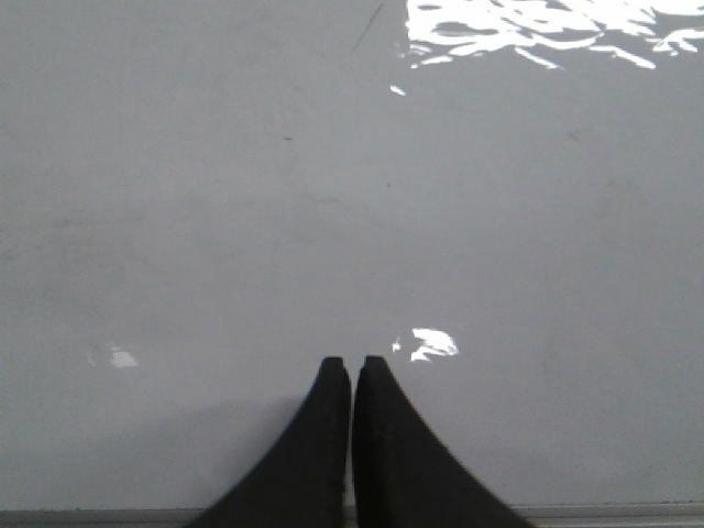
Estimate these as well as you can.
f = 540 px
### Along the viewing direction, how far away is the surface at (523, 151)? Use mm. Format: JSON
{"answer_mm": 148}

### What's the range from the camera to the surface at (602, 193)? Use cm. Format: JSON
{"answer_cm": 14.6}

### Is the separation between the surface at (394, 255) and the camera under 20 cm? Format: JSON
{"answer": true}

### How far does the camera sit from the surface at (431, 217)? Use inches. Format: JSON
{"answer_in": 5.8}

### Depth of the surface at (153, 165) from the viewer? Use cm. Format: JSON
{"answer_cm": 15.1}

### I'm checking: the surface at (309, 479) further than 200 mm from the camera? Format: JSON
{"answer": false}

